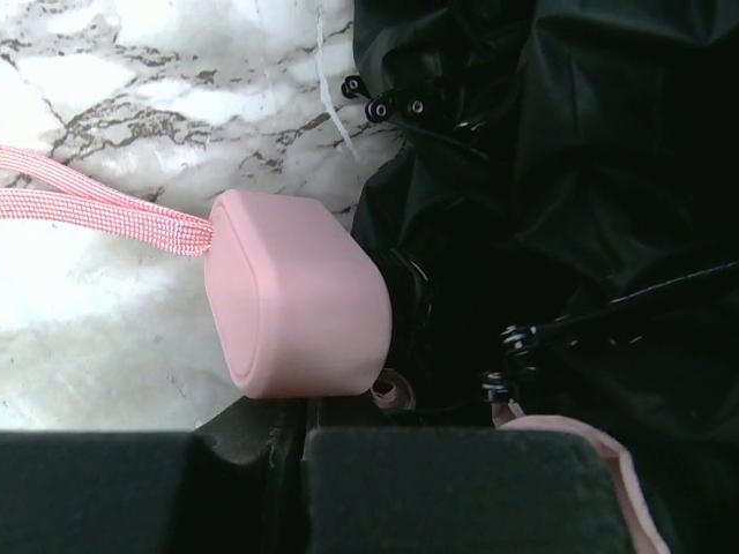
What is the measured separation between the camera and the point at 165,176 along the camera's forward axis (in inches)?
5.16

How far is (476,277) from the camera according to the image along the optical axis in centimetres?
13.6

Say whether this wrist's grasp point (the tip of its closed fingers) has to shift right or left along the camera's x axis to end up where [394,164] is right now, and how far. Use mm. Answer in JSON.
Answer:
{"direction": "right", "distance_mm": 24}

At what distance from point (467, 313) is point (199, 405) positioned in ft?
0.267

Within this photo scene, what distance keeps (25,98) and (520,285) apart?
0.134 metres

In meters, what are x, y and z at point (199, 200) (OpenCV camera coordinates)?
(-0.047, -0.021, 0.135)

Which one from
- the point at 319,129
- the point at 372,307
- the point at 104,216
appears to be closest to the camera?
the point at 372,307

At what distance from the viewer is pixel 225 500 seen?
45 mm

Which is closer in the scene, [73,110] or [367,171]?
[73,110]

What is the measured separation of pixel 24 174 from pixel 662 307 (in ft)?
0.497

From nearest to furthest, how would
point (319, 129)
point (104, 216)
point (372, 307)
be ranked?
point (372, 307) → point (104, 216) → point (319, 129)

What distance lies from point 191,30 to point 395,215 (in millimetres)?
73

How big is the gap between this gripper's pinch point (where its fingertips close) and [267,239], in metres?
0.053

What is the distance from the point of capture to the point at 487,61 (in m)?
0.136

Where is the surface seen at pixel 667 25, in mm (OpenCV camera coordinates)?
(57, -48, 99)

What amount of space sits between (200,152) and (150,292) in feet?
0.134

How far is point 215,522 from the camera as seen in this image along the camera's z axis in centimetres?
4.3

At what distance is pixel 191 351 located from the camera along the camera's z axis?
14.0cm

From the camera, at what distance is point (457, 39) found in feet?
0.450

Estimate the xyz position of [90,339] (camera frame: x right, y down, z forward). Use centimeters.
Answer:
(-7.6, 1.7, 13.1)

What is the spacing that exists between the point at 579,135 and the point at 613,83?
0.012 meters

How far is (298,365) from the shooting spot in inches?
3.69

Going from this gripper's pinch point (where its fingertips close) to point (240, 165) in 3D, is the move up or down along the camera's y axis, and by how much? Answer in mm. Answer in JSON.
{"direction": "up", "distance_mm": 51}

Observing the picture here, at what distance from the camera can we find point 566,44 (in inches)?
4.30

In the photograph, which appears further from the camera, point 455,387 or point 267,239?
point 455,387

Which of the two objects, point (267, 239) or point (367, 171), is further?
point (367, 171)

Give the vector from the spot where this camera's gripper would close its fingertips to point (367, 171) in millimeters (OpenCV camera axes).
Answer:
(16, -52, 2)
